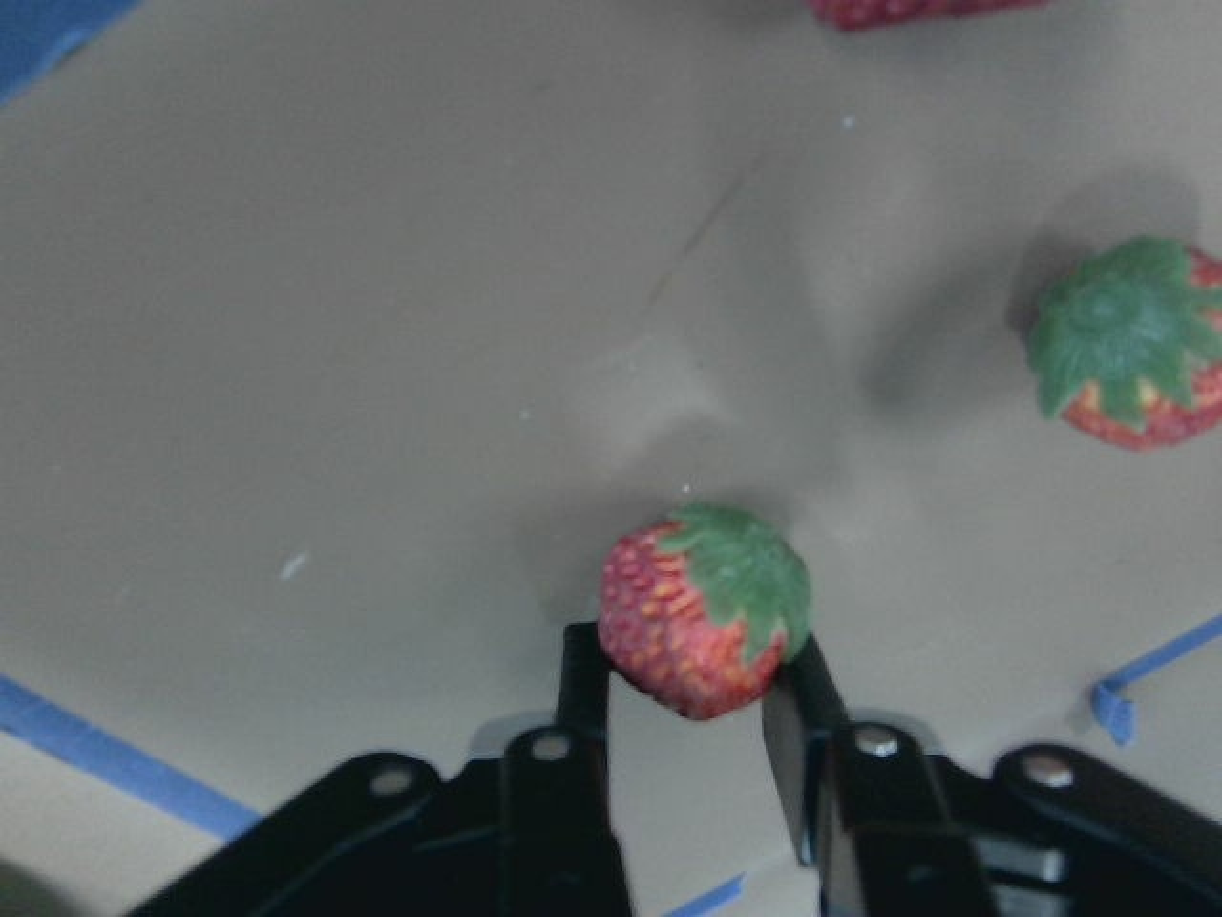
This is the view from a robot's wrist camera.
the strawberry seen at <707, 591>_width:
3 centimetres
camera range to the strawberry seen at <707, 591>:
13 centimetres
